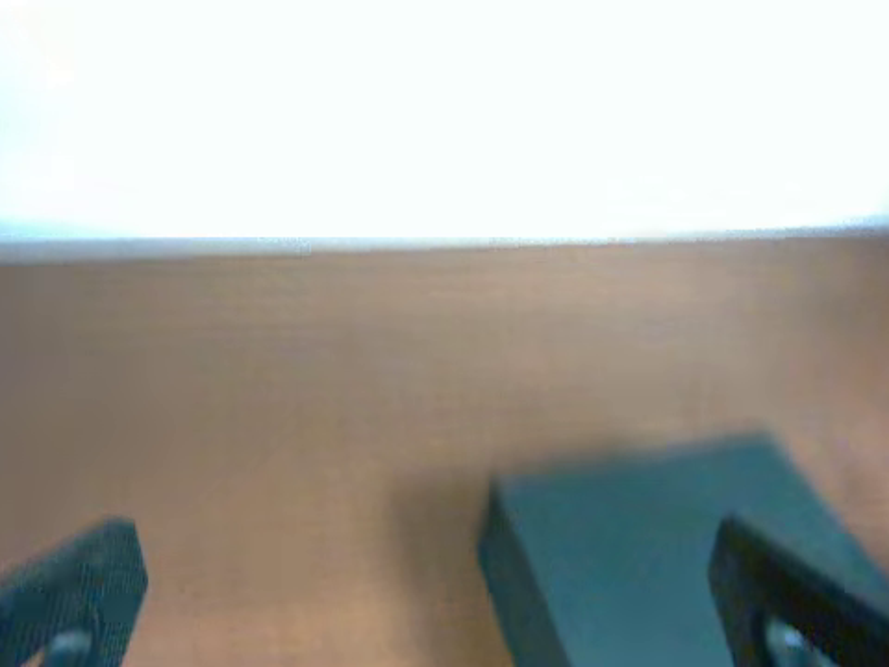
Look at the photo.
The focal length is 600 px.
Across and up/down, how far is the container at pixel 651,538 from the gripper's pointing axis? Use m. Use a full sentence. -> Aligning the claw with the container at pixel 651,538 in the end effector's frame takes 0.126 m right and 0.183 m down.
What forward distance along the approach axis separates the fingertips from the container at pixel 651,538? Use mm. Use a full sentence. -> Along where the gripper points, the separation between its tips and the container at pixel 651,538 is 186 mm.
